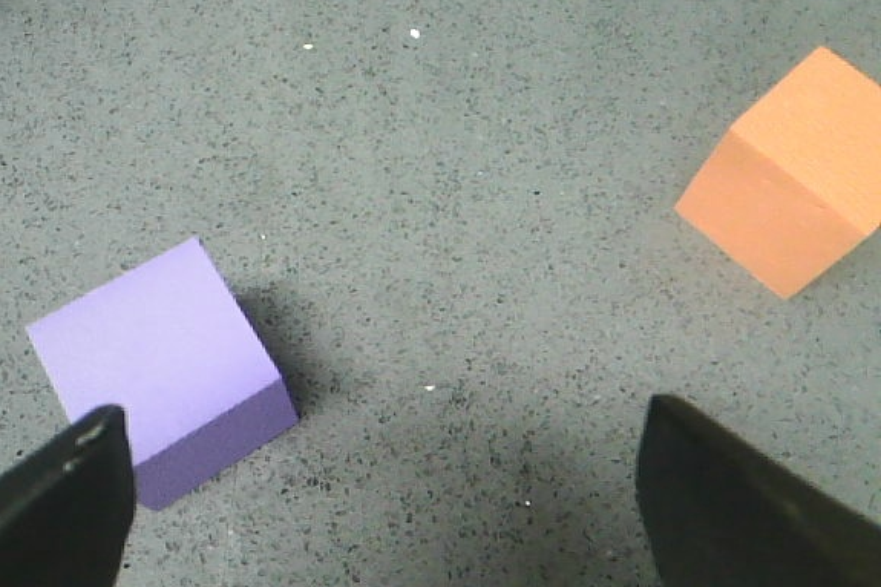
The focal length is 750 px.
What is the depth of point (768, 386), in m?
0.300
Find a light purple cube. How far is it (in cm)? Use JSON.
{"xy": [161, 344], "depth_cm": 24.2}
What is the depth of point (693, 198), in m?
0.320
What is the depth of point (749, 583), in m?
0.087
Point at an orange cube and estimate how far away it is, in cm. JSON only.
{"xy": [783, 195], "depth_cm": 28.0}
